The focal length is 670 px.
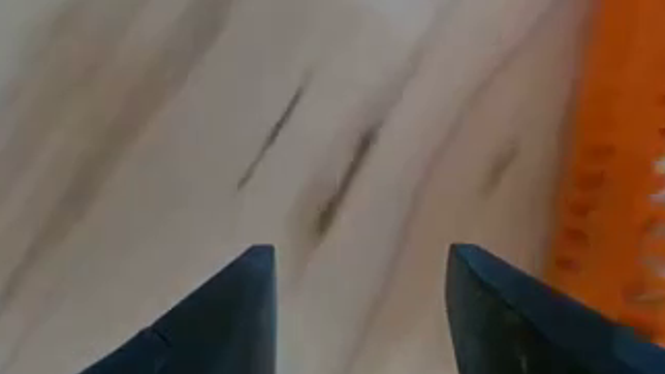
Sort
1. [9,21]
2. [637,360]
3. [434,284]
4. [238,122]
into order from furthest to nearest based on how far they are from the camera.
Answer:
[434,284]
[238,122]
[9,21]
[637,360]

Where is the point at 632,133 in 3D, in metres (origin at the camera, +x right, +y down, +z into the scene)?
(0.065, -0.012, 0.147)

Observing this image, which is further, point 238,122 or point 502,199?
point 502,199

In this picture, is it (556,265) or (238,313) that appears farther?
(556,265)

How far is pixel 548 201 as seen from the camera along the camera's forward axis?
17.9cm

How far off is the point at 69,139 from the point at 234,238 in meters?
0.04

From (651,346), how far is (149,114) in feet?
0.33

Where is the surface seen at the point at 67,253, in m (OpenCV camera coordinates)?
(-0.054, 0.013, 0.135)

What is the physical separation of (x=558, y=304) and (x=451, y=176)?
8.5 centimetres

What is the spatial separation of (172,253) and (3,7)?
60mm

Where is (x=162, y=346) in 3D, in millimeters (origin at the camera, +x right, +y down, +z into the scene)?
(-18, 17, 71)

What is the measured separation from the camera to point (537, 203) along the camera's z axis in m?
0.18

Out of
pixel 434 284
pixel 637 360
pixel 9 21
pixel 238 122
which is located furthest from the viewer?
pixel 434 284

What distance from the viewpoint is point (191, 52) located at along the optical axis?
138 millimetres

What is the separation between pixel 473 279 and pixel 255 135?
0.07 m

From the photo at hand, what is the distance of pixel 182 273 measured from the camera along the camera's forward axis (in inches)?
5.72

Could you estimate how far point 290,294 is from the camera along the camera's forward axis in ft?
0.51

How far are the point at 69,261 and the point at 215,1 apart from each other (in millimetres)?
62

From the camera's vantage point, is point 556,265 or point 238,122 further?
point 556,265

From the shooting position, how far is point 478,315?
0.09 metres

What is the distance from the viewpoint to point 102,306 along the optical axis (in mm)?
140

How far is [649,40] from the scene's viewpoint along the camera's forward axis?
14.7 cm

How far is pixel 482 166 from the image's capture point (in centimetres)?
17.0
